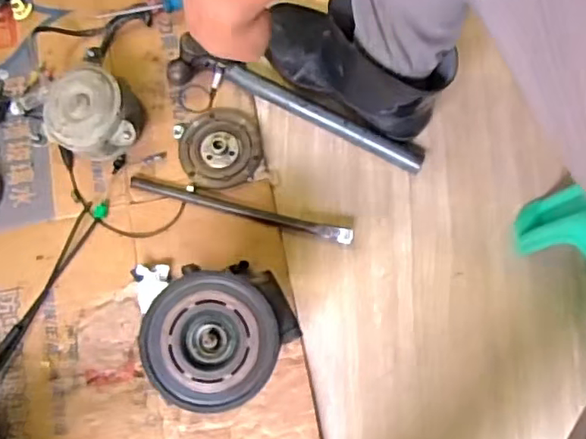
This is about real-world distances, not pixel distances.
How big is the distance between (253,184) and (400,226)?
183 millimetres

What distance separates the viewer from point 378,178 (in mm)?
734

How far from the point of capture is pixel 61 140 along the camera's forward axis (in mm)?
686

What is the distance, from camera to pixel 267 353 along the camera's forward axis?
49.8cm

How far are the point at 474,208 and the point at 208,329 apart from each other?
1.262 ft

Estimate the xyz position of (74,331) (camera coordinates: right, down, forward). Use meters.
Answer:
(-0.252, 0.129, 0.692)

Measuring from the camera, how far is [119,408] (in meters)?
0.674

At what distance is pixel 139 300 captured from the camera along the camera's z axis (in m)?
0.688

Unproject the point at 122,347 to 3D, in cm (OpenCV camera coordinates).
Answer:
(-19.6, 14.7, 68.9)

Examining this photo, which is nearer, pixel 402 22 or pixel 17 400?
pixel 402 22

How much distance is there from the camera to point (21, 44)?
77.3cm

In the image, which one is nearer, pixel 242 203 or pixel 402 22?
pixel 402 22

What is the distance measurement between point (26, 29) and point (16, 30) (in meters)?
0.013

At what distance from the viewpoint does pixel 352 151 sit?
0.743 metres

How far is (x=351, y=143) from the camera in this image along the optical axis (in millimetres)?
735

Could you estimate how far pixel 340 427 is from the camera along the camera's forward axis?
66.1 centimetres

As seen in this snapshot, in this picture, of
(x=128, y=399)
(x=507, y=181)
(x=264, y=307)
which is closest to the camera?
(x=264, y=307)

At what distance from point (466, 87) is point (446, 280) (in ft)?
0.790

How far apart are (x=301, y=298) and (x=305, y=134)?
205 mm

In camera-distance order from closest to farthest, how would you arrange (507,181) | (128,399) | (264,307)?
(264,307), (128,399), (507,181)

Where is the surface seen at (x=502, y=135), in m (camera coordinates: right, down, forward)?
(0.258, -0.104, 0.748)

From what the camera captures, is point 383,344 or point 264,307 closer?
point 264,307

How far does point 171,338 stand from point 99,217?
0.919 feet
